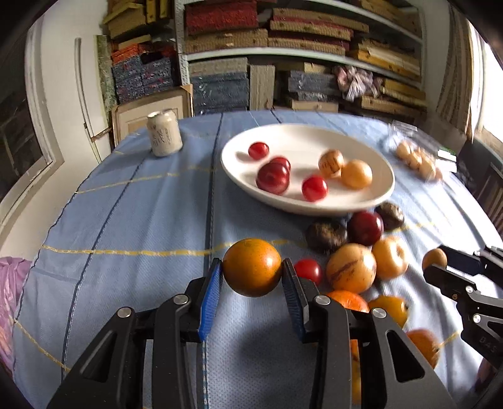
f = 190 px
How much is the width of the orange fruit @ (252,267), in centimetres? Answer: Approximately 4 centimetres
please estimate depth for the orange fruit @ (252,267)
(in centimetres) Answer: Approximately 11 centimetres
